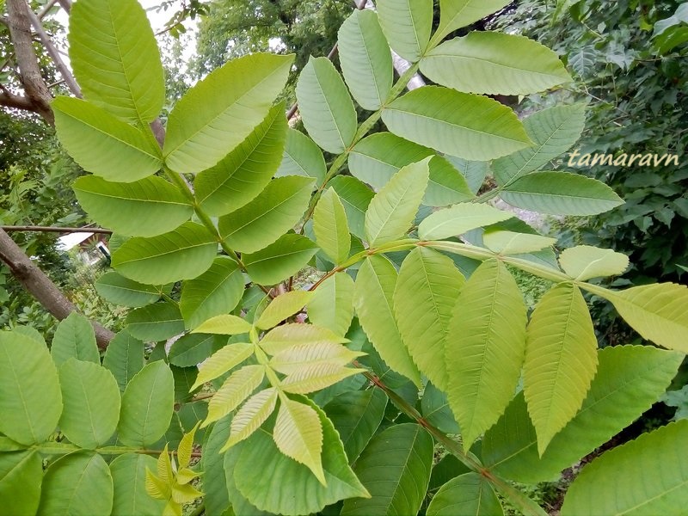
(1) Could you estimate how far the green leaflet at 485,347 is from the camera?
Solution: 20.4 centimetres
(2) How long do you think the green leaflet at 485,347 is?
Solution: 8.0 centimetres
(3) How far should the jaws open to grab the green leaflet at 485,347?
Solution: 3.2 centimetres
